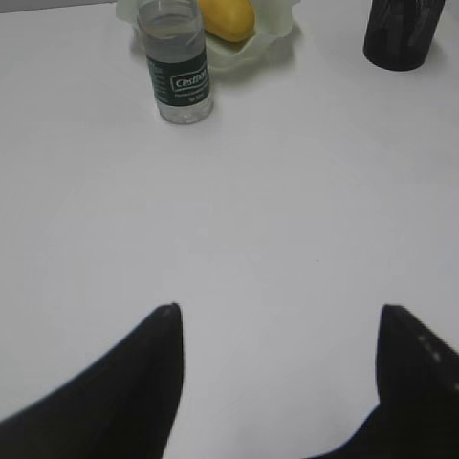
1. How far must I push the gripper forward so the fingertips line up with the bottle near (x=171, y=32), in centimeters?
about 35.0 cm
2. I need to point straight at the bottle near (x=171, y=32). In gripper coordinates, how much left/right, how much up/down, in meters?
0.091 m left; 0.071 m up
